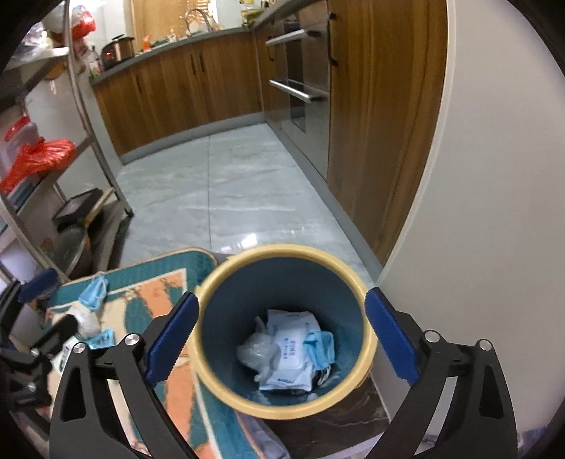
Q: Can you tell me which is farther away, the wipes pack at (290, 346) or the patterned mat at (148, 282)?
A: The wipes pack lies farther out.
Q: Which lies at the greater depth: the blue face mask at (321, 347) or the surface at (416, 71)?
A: That's the blue face mask at (321, 347).
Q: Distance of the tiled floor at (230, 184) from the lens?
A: Its depth is about 0.964 meters.
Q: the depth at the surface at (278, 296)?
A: Estimated at 0.428 meters.
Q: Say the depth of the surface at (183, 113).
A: 1.265 meters or so.
